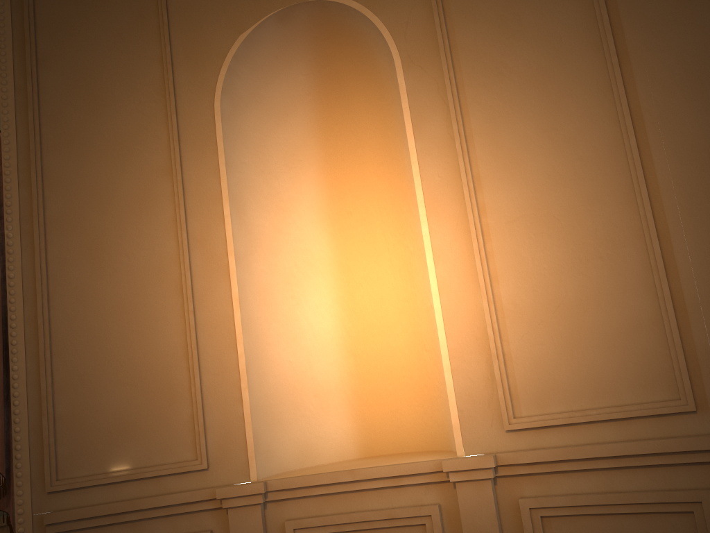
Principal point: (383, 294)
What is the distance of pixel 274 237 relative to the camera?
3209 millimetres

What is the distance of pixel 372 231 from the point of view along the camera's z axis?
3.26 meters

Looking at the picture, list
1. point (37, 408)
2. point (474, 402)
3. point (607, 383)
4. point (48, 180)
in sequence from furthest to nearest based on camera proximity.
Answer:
point (48, 180) → point (37, 408) → point (474, 402) → point (607, 383)

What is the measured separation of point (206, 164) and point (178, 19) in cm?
80

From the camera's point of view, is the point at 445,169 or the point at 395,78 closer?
the point at 445,169

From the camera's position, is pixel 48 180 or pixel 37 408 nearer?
pixel 37 408

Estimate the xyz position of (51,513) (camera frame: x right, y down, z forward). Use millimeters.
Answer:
(-1426, 940, 2642)

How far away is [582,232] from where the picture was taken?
2.41 metres

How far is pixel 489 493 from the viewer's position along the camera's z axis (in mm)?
2439

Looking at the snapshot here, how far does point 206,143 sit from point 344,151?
0.74m

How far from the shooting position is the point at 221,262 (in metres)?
2.91

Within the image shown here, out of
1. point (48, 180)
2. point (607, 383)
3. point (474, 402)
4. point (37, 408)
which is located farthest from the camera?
point (48, 180)

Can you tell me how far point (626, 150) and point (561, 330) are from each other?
723 millimetres

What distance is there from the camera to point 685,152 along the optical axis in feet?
7.24

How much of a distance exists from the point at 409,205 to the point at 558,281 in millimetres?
918

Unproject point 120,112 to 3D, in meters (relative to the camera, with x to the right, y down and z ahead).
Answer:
(-1.31, -0.91, 3.05)

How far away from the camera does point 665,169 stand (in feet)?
7.38

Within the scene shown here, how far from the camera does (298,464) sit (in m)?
3.01

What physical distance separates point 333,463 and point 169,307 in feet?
3.62

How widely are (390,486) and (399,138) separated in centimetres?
168

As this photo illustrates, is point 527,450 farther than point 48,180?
No

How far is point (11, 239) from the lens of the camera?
2.87m

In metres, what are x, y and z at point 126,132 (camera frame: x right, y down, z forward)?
(-1.27, -0.80, 3.03)
